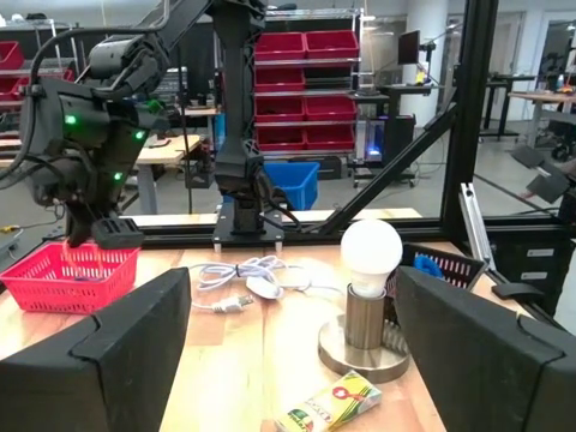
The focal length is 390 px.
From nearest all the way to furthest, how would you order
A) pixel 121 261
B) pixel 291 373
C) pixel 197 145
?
1. pixel 291 373
2. pixel 121 261
3. pixel 197 145

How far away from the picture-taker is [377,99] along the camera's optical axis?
389.7 cm

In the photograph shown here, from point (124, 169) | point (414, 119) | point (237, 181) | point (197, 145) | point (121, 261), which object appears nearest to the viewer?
point (124, 169)

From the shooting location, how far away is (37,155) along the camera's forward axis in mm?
364

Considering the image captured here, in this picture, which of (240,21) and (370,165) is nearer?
(240,21)

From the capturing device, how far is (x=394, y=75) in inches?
163.64

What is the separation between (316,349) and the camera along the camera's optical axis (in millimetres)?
435

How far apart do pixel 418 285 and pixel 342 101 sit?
4405mm

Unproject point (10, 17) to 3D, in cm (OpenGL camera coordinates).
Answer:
(-317.6, 227.4, -419.1)

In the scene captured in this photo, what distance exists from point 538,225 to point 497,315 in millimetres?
781

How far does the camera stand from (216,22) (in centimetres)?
57.9

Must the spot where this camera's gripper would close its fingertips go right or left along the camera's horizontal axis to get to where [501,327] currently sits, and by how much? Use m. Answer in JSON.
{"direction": "right", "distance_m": 0.036}

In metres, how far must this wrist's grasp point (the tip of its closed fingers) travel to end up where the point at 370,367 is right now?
0.316

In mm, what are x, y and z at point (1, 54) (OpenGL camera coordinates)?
(-2936, 1658, -3753)

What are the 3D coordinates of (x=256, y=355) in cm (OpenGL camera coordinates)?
(-3.6, -15.4, -42.6)

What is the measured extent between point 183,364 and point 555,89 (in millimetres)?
5806

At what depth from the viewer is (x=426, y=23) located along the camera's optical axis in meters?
4.403

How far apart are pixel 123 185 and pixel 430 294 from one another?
1.411 feet

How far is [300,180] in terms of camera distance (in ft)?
7.029

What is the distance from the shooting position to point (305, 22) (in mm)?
4436

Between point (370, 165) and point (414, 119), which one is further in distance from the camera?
point (370, 165)

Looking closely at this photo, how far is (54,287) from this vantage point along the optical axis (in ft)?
1.549

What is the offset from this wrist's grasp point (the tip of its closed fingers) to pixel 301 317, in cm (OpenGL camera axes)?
(1.4, -10.8, -38.3)

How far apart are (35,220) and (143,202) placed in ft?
4.565

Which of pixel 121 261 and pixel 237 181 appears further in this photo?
pixel 237 181

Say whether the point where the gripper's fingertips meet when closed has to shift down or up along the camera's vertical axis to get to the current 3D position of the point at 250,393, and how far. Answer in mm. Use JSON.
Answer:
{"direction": "down", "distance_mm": 153}

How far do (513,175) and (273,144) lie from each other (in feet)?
8.165
